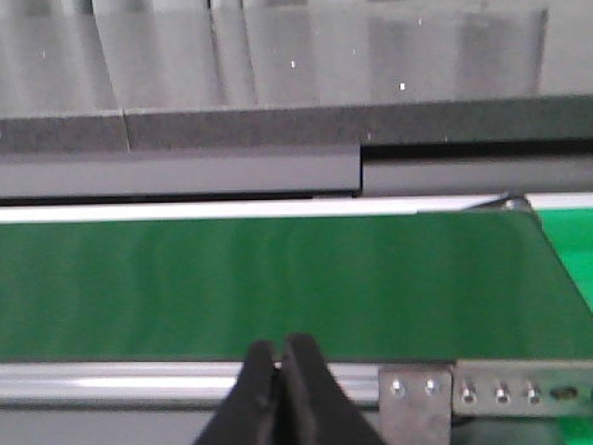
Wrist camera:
- the spot at pixel column 299, row 287 observed depth: 36cm
- lens-to-spot at pixel column 162, row 111 distance: 57cm
- the spot at pixel column 139, row 7 z distance from camera: 117cm
- the spot at pixel column 392, row 217 camera depth: 42cm
- distance from camera to the spot at pixel column 301, row 232: 41cm
- spatial distance the spot at pixel column 162, row 111 to the spot at pixel column 510, row 301: 37cm
- distance from the spot at pixel column 139, row 7 to the spot at pixel column 299, row 287: 98cm
